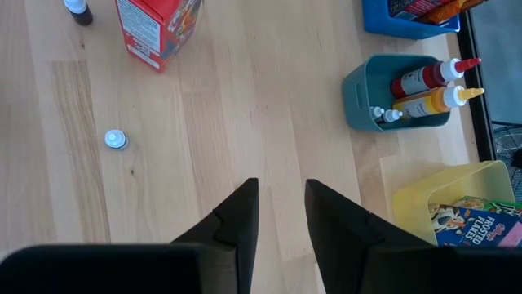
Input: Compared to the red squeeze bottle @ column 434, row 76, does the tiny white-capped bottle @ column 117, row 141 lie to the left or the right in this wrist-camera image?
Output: left
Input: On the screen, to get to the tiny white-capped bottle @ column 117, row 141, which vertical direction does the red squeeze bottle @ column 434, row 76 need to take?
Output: down
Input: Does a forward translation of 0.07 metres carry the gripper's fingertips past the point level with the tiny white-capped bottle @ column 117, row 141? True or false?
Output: False.
